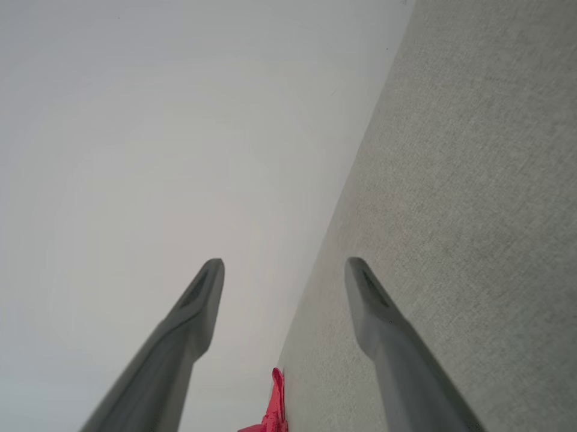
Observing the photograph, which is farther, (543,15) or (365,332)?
(543,15)

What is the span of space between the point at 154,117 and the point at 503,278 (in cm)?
52.4

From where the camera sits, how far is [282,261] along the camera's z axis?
68.0 cm

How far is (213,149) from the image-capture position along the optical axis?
53.1cm

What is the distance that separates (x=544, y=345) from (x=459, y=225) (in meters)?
0.076

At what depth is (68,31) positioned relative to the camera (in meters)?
0.424

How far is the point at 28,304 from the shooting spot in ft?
2.236

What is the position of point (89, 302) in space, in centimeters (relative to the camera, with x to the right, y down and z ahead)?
(-47.2, 20.7, 67.8)

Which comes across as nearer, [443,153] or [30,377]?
[443,153]

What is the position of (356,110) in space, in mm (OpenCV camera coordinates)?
(115, -180, 507)

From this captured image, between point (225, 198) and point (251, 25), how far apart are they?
30.0cm

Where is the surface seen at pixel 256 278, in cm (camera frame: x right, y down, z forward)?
(-7.8, 14.7, 69.8)

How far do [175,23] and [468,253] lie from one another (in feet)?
1.594

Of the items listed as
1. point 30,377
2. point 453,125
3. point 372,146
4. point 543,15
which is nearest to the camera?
point 543,15

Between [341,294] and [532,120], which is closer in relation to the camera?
[532,120]

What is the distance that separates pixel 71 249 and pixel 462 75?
2.384 ft

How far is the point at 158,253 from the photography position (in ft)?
2.074

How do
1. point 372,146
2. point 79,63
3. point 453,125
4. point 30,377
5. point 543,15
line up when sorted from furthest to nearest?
point 30,377 → point 79,63 → point 372,146 → point 453,125 → point 543,15

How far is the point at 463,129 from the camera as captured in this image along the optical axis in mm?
195

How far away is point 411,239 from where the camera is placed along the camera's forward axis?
0.754 feet

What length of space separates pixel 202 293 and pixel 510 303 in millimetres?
149

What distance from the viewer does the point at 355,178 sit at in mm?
374

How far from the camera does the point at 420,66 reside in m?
0.263
